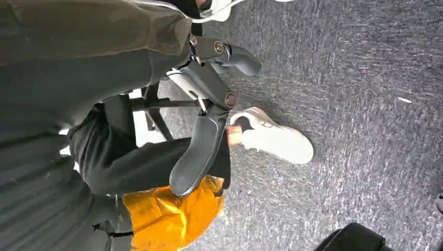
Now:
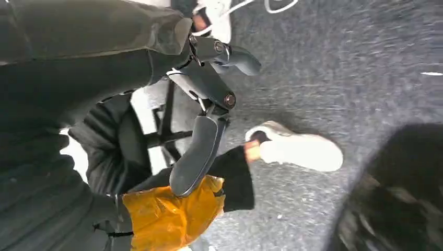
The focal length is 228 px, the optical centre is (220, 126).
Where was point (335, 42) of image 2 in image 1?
[330, 47]
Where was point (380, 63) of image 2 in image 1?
[364, 79]
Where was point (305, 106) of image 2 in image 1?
[290, 101]
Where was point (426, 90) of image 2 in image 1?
[395, 112]
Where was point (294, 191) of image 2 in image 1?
[266, 173]
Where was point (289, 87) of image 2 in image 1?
[279, 80]
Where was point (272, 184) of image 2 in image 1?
[247, 164]
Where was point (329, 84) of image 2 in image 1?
[316, 86]
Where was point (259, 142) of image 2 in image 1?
[243, 129]
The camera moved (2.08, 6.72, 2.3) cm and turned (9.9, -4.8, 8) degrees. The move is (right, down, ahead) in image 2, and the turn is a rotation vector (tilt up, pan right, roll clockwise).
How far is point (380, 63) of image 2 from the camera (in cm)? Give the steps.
Same point in image 1: (364, 79)
Lens distortion: small
With the camera's turn undone = (364, 79) rotated by (-9.9, 4.8, -8) degrees = (382, 96)
Disparity in y = 96 - 63 = 33 px
Pixels from centre = 96 - 126 = -30 px
Depth = (focal length * move down - pixels from centre * move ahead) / disparity = (228 * 6.72 - (-30) * 2.3) / 33 = (1532.16 - (-69)) / 33 = 1601.16 / 33 = 48.5 cm
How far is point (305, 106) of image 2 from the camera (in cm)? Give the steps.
Same point in image 1: (290, 101)
Lens distortion: small
With the camera's turn undone = (290, 101) rotated by (-9.9, 4.8, -8) degrees = (309, 129)
Disparity in y = 129 - 106 = 23 px
Pixels from centre = 129 - 126 = 3 px
Depth = (focal length * move down - pixels from centre * move ahead) / disparity = (228 * 6.72 - 3 * 2.3) / 23 = (1532.16 - 6.9) / 23 = 1525.26 / 23 = 66.3 cm
